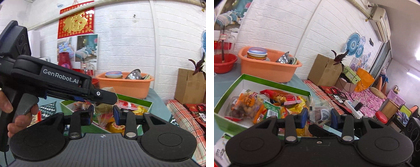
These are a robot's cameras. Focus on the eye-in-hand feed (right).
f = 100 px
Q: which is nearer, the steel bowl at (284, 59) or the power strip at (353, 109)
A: The steel bowl
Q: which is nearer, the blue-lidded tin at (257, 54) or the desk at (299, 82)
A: The blue-lidded tin
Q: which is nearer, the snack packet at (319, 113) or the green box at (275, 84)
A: The snack packet
